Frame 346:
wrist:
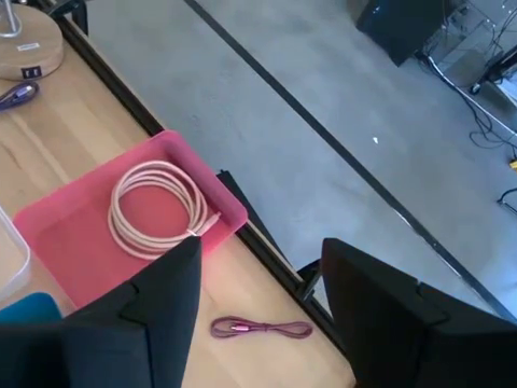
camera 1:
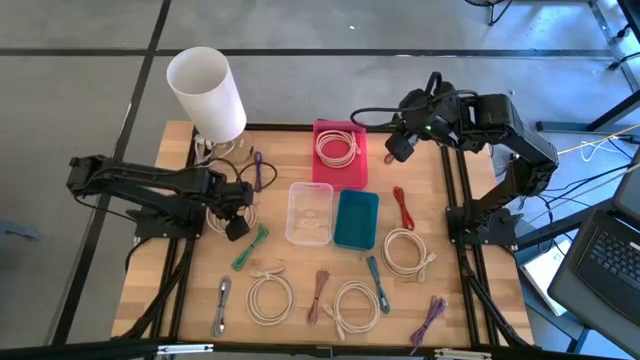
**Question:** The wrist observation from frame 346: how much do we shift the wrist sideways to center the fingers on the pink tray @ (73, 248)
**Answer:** left: 22.7 cm

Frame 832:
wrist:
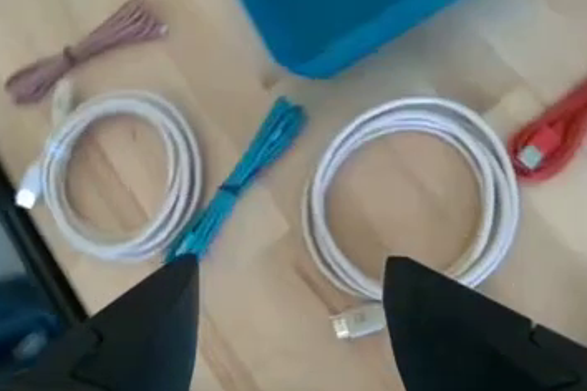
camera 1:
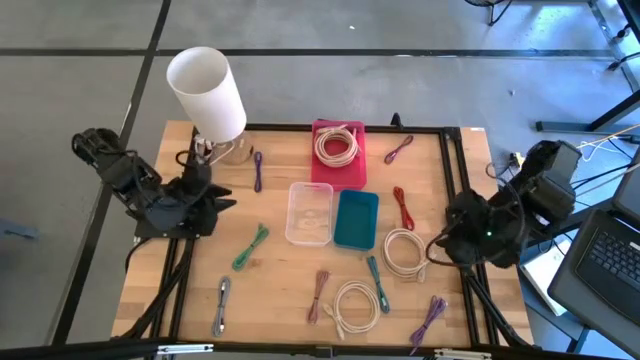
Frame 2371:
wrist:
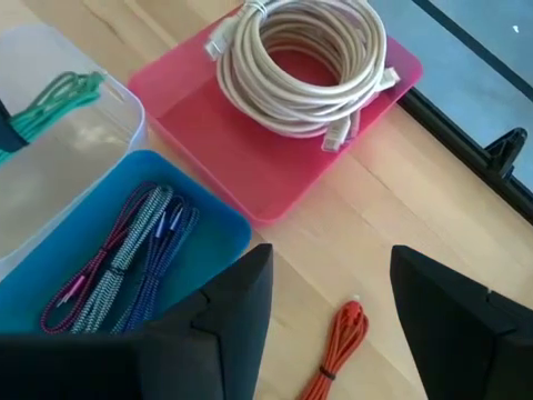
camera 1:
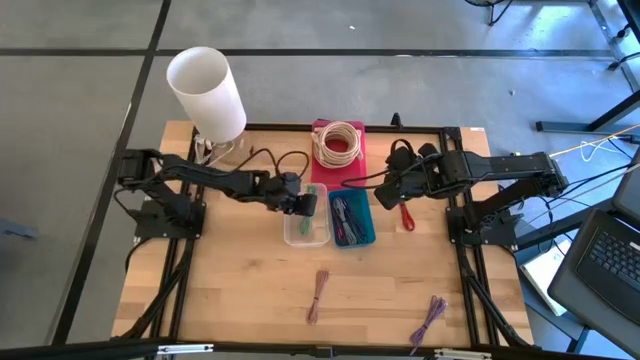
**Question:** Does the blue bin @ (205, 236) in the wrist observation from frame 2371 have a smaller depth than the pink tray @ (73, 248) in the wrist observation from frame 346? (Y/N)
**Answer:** Y

